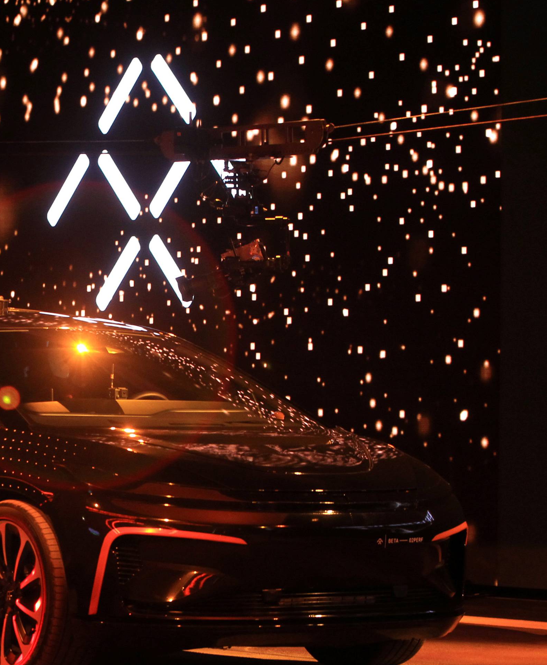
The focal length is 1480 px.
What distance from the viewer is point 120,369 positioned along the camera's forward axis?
6.98 meters

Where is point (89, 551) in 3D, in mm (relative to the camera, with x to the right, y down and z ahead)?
(-675, 802, 5411)

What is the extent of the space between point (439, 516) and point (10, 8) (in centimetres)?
1250

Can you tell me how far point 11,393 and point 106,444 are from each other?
0.69 m

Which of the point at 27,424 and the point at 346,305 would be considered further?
the point at 346,305

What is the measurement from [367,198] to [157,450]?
774cm

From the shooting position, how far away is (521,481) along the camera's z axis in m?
12.0

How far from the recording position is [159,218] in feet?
49.4

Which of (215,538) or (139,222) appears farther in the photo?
(139,222)

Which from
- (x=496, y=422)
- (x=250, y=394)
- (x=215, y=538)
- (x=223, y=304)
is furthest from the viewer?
(x=223, y=304)

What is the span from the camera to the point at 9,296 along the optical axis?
55.2ft

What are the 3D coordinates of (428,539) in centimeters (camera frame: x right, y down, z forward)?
(62, 83, 590)

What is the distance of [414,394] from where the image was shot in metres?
12.7

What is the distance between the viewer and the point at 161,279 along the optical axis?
15.1 m

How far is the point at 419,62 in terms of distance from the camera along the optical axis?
12764 millimetres

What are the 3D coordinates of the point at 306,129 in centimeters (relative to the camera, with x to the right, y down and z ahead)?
(27, -170, 1245)

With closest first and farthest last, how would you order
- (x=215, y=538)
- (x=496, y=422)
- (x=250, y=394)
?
(x=215, y=538), (x=250, y=394), (x=496, y=422)

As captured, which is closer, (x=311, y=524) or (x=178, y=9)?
(x=311, y=524)

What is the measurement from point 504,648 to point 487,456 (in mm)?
4661

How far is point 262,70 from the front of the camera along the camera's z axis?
46.3 feet

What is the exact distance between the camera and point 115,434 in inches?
230

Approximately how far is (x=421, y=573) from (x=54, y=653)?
1.48 metres

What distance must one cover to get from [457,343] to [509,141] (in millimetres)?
1705
